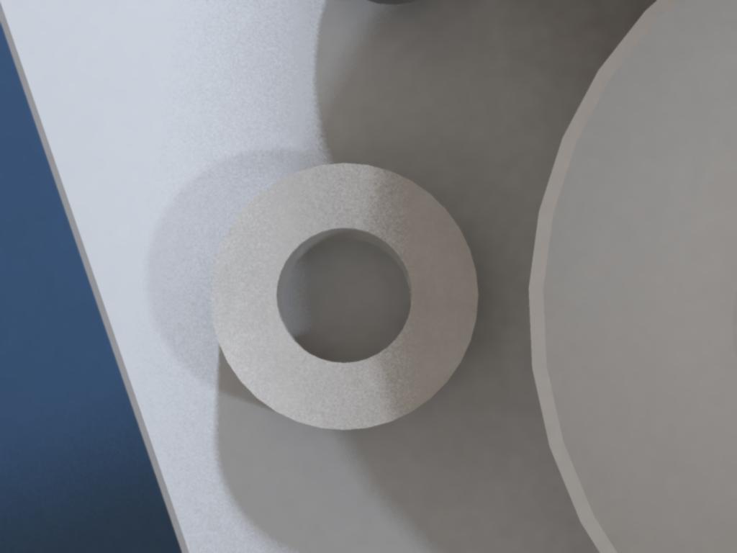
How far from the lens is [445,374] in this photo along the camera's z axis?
0.301m

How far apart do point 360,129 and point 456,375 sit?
0.219 feet

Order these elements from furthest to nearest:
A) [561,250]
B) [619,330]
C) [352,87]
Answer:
[352,87], [619,330], [561,250]

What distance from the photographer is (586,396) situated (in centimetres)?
28.5

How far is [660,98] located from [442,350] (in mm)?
77

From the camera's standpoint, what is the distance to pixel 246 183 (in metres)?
0.326

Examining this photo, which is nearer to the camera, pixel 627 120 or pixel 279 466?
pixel 627 120

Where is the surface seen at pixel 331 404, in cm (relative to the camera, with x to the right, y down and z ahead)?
(-0.9, 3.0, 30.0)

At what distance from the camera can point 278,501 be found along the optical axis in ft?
1.040

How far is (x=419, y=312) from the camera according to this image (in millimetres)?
302

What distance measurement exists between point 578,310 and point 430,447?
0.183ft

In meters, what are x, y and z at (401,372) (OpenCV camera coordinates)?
(0.008, 0.023, 0.301)

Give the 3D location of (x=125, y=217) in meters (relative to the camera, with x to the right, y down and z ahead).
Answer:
(-0.062, -0.015, 0.326)

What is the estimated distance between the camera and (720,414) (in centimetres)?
31.2

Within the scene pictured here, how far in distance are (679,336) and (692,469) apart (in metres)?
0.032

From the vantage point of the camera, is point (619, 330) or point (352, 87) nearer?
point (619, 330)

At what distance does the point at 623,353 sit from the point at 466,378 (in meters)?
0.041

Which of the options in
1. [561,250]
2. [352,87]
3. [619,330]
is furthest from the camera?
[352,87]

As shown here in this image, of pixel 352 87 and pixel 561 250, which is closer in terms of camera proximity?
pixel 561 250

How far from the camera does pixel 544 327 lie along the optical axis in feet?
0.871

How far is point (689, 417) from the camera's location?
30.9 centimetres

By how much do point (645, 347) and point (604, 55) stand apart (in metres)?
0.076

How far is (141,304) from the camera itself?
323mm
